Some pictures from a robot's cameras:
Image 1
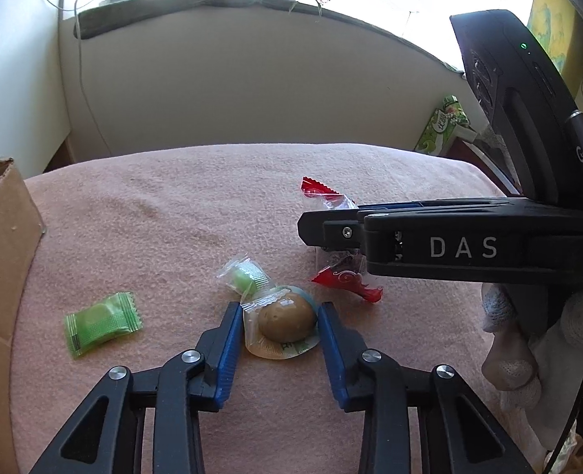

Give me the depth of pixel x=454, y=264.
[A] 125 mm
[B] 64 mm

[B] 64 mm

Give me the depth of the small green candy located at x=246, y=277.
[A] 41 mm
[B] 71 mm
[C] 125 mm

[C] 125 mm

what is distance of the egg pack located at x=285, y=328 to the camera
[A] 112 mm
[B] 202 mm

[A] 112 mm

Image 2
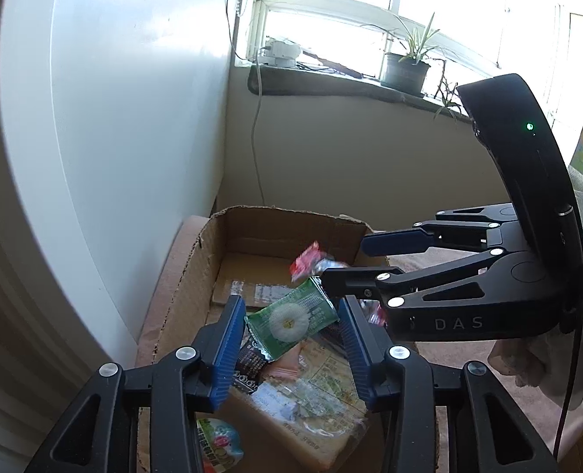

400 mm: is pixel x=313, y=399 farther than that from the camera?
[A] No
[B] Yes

[A] No

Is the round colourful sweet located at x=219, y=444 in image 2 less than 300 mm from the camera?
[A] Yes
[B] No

[A] Yes

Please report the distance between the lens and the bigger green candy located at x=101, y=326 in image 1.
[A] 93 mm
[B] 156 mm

[A] 93 mm

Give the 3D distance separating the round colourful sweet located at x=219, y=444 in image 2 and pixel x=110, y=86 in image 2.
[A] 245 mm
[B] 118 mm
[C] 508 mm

[A] 245 mm

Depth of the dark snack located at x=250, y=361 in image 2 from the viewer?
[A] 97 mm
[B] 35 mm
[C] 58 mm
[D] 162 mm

[D] 162 mm

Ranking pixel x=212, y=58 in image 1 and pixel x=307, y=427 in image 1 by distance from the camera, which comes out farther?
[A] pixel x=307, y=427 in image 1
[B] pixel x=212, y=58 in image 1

[B] pixel x=212, y=58 in image 1

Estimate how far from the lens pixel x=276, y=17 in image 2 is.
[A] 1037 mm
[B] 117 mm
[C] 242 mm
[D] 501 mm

[A] 1037 mm

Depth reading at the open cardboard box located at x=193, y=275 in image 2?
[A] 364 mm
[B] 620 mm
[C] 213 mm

[C] 213 mm

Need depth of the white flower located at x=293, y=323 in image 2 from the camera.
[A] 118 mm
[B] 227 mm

[A] 118 mm

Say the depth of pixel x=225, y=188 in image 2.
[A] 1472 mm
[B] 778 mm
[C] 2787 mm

[B] 778 mm

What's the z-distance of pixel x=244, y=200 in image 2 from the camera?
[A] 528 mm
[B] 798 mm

[B] 798 mm

